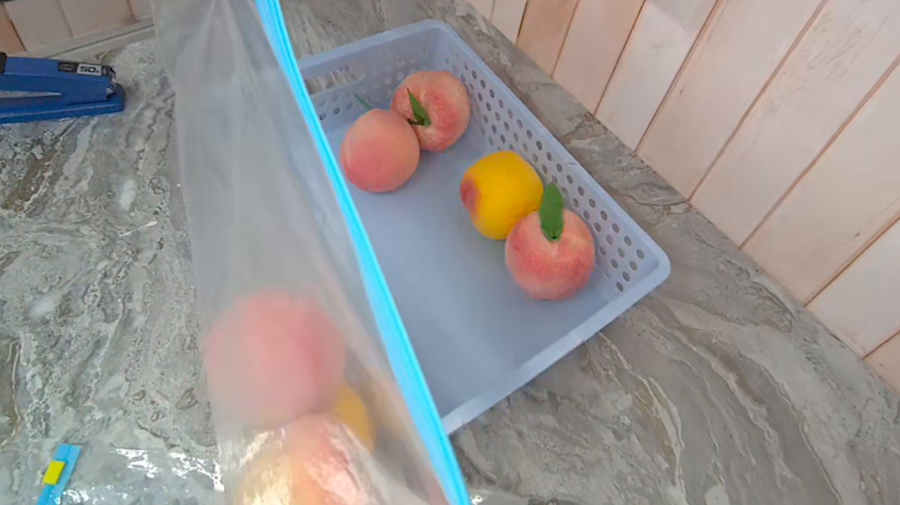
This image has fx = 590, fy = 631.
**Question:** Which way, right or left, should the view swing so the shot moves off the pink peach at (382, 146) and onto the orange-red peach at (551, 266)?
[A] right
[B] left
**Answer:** [A] right

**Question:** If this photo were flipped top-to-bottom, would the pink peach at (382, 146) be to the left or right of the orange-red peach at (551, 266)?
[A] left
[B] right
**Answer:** [A] left

